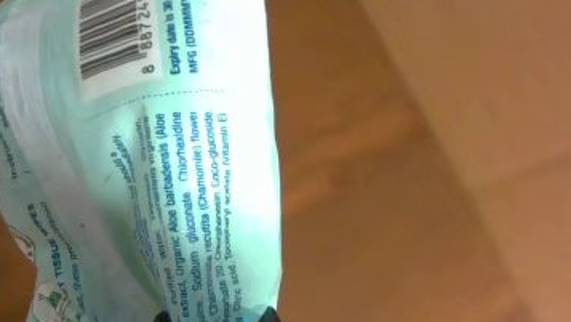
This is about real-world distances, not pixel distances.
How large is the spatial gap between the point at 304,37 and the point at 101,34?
42.6 cm

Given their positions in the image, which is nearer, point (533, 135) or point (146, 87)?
point (146, 87)

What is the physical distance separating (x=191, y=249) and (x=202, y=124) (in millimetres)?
20

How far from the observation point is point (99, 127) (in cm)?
8.3

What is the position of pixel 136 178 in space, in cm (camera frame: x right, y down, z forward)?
(-2.4, 0.3, 8.2)

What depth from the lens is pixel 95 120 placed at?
0.08 meters

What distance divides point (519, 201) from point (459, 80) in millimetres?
131

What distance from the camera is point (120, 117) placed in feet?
0.27

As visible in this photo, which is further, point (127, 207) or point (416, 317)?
point (416, 317)

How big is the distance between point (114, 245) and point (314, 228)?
0.33m

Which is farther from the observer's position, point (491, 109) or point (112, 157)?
point (491, 109)

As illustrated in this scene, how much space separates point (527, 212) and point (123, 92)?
531mm

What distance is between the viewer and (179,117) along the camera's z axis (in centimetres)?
8.0

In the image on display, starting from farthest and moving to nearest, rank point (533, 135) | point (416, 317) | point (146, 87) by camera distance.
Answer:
point (533, 135) → point (416, 317) → point (146, 87)

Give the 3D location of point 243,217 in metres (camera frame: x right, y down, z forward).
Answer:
(-0.007, 0.009, 0.083)

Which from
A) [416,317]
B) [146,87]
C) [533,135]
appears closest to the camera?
[146,87]

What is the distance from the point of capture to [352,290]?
414 mm

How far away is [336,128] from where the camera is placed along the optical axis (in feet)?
1.56

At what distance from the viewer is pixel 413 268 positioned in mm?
466

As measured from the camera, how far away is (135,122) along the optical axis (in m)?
0.08

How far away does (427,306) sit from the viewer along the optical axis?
45.9 cm

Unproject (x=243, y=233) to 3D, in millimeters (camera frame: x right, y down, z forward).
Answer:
(-7, 11, 83)
